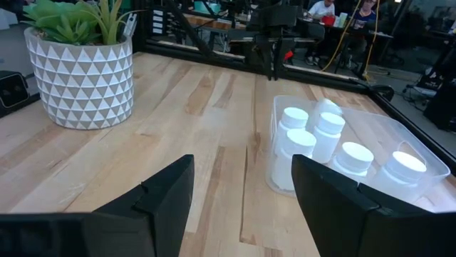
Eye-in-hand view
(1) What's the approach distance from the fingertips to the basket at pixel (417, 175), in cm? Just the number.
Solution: 12.4
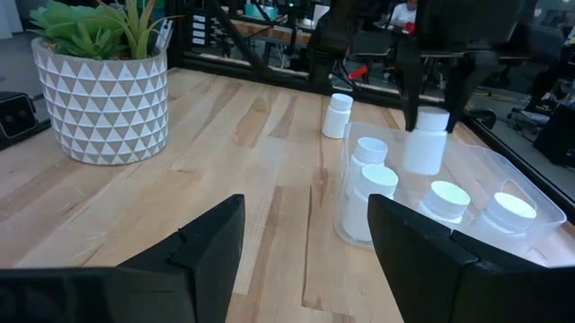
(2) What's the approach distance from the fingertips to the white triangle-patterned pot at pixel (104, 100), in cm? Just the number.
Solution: 21.0
